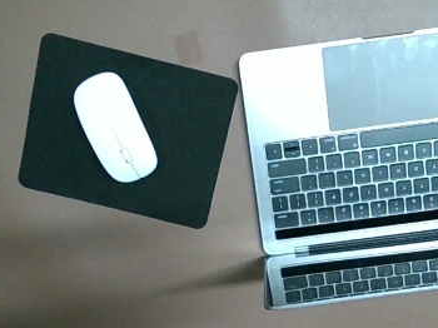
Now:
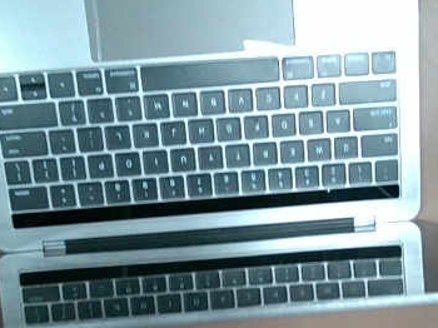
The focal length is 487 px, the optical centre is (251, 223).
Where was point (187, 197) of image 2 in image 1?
[388, 213]
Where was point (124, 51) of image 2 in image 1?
[350, 123]
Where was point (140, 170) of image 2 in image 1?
[358, 198]
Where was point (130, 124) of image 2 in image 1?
[353, 169]
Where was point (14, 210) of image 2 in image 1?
[277, 228]
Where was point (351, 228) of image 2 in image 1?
out of view
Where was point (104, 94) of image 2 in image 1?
[336, 151]
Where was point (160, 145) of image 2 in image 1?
[371, 182]
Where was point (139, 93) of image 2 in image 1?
[359, 149]
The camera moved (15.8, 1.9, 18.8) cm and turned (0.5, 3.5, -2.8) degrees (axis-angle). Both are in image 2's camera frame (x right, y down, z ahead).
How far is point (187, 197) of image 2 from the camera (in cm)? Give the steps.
Match in image 1: (388, 213)
Lens distortion: small
Corrected for the turn = (388, 213) rotated by (-0.5, -3.5, 2.8) degrees = (357, 223)
Parallax in x = 357 - 187 = 170 px
Pixels from centre = 357 - 251 = 106 px
Depth = (focal length · move right - pixels from centre · move ahead) / parallax = (487 · 15.8 - 106 · 18.8) / 170 = (7694.6 - 1992.8) / 170 = 5701.8 / 170 = 33.5 cm
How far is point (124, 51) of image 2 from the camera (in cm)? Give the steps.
Match in image 1: (350, 123)
Lens distortion: small
Corrected for the turn = (350, 123) rotated by (-0.5, -3.5, 2.8) degrees = (324, 133)
Parallax in x = 324 - 124 = 200 px
Pixels from centre = 324 - 251 = 73 px
Depth = (focal length · move right - pixels from centre · move ahead) / parallax = (487 · 15.8 - 73 · 18.8) / 200 = (7694.6 - 1372.4) / 200 = 6322.2 / 200 = 31.6 cm
